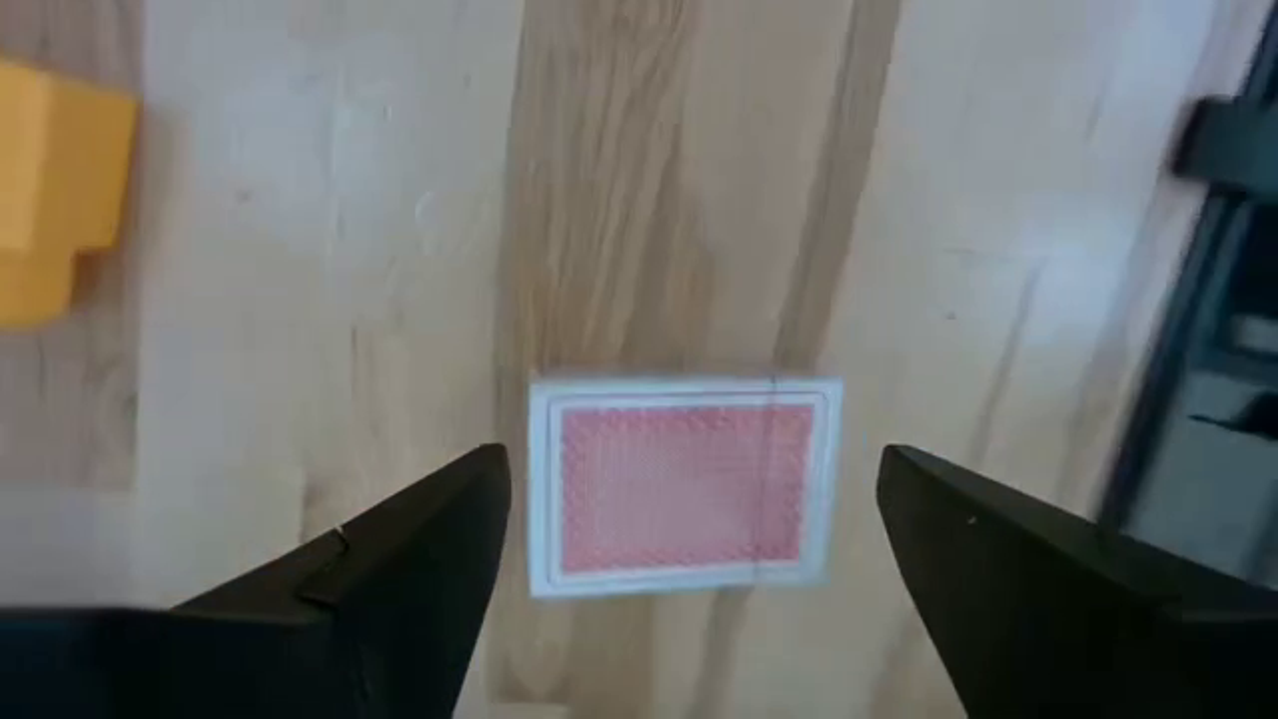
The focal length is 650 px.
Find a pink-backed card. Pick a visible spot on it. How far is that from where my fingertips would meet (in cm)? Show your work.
Where the fingertips would meet: at (703, 478), depth ≈ 11.0 cm
Pink-backed card: at (683, 486), depth ≈ 19.7 cm
Forward = object depth - fingertip depth = 19.7 - 11.0 = 8.7 cm
Right of the fingertips ≈ 0.2 cm
Down from the fingertips ≈ 1.8 cm
Total distance = sqrt(forward^2 + right^2 + down^2) = sqrt(8.7^2 + 0.2^2 + 1.8^2) = 8.9 cm
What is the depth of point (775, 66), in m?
0.188
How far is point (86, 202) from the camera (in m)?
0.150
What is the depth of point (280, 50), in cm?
16.2
